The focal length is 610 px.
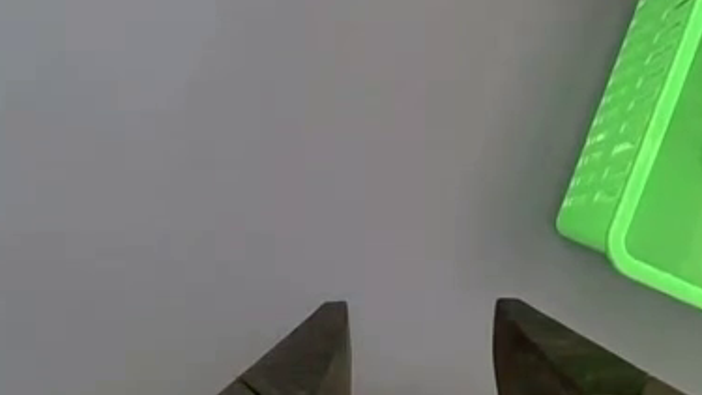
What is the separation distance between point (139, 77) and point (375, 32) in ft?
0.237

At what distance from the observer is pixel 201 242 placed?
0.598 ft

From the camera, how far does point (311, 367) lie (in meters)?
0.077

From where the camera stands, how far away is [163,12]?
0.183 m

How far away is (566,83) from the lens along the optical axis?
0.204m

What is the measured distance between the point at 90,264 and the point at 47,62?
0.193ft

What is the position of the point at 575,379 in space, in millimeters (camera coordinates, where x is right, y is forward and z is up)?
(28, 73, -22)

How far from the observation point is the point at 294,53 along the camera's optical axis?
0.620ft

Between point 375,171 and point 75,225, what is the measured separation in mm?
90

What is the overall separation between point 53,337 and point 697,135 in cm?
21.8

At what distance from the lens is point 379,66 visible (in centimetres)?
19.3

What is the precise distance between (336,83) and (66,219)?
89 mm

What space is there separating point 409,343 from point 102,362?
0.305 ft

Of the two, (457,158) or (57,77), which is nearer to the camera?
(57,77)

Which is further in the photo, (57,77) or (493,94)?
(493,94)

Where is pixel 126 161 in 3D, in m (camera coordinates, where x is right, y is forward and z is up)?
(-0.065, 0.179, 0.010)

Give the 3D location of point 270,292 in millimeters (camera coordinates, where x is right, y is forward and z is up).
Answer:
(-24, 185, -29)

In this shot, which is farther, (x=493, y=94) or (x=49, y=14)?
(x=493, y=94)

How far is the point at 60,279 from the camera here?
0.175 metres

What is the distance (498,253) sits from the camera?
19.8cm

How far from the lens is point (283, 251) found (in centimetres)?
18.6
